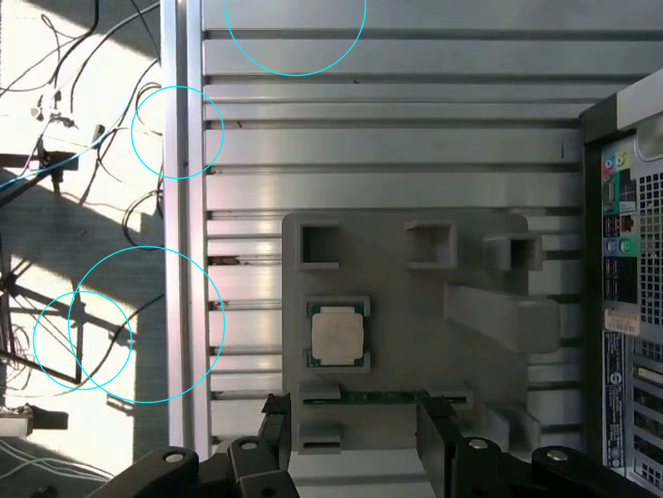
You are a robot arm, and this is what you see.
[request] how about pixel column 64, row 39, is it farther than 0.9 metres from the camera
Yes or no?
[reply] yes
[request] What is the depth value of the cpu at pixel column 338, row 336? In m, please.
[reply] ~0.341 metres
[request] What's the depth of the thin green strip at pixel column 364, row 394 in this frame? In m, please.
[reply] ~0.353 metres
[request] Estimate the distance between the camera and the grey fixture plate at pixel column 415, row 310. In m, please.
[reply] ~0.358 metres
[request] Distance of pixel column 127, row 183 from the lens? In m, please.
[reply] ~1.164 metres
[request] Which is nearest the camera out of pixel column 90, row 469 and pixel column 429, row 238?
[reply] pixel column 429, row 238
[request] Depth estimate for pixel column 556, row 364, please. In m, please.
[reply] ~0.370 metres
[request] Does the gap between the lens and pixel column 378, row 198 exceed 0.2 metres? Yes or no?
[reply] yes
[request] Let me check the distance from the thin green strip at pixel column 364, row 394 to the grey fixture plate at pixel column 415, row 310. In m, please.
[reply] ~0.085 metres
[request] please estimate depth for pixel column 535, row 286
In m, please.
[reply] ~0.368 metres
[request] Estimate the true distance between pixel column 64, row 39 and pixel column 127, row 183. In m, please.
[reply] ~0.448 metres
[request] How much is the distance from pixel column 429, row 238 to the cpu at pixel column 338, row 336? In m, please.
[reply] ~0.116 metres
